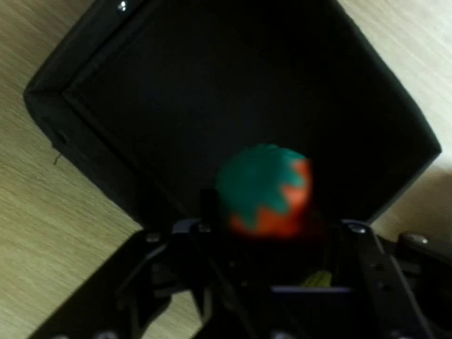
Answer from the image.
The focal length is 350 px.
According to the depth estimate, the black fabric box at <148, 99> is 0.222 m from the camera.
